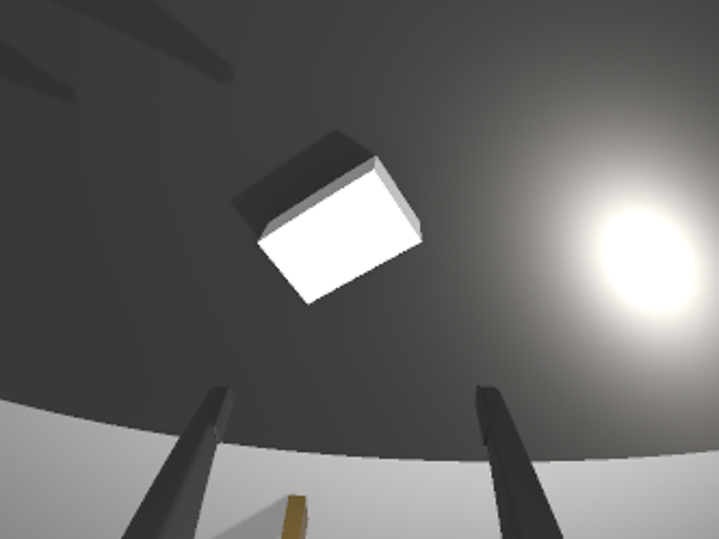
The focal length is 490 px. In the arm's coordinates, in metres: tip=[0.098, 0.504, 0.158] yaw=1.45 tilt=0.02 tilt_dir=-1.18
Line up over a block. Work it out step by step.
Block: at (341, 230)
Spot straight below the gripper: (369, 241)
Offset right in the picture ~ -0.011 m
Offset up in the picture ~ 0.005 m
Picture right, in the arm's axes = (cos(yaw), sin(yaw)) = (cos(1.45), sin(1.45)) = (0.121, 0.993)
Picture up, in the arm's axes = (-sin(yaw), cos(yaw)) = (-0.993, 0.121)
Move = offset right * picture right + offset up * picture up = -0.011 * (0.121, 0.993) + 0.005 * (-0.993, 0.121) = (-0.006, -0.010) m
Target = tip + move = (0.098, 0.504) + (-0.006, -0.010) = (0.092, 0.494) m
Length of the move = sqrt((-0.006)**2 + (-0.010)**2) = 0.012 m
Already lined up (within 0.02 m)? 0.012 < 0.02, so yes
